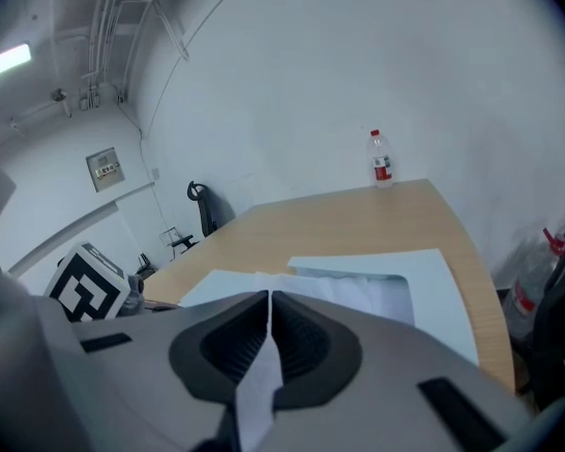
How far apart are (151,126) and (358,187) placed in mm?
2262

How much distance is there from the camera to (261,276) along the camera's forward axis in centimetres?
36.3

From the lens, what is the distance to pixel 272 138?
75.2cm

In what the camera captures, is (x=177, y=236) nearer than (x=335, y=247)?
No

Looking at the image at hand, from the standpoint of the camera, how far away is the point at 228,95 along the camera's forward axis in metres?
0.716

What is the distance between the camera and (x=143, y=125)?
1393 mm

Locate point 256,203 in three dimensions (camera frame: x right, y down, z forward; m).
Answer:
(-0.185, -0.159, 1.073)

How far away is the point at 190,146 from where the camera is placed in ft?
3.654

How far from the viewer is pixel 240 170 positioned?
981 mm

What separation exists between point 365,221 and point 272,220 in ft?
1.267

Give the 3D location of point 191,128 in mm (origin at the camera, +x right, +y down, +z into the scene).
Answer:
(-727, -781, 1001)

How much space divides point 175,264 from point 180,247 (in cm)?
187.5

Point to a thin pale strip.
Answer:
(268, 357)

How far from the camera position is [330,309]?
0.293 feet

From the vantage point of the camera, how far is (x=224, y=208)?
4.267ft

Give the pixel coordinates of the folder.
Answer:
(430, 280)

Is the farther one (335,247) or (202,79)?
(202,79)

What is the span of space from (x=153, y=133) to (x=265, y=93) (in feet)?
5.544

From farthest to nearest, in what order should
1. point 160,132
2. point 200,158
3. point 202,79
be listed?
point 160,132, point 200,158, point 202,79
